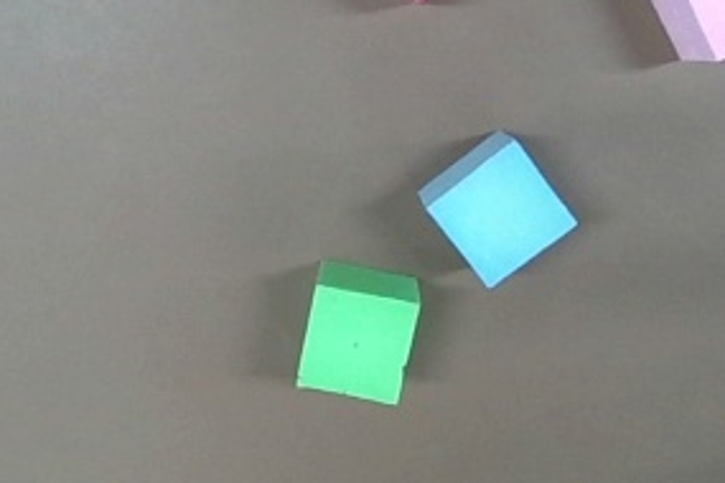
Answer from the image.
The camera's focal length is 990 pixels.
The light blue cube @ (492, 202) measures 6.0 centimeters across.
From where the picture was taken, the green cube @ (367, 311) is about 55.4 centimeters away.
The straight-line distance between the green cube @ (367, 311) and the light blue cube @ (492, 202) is 9.2 centimeters.
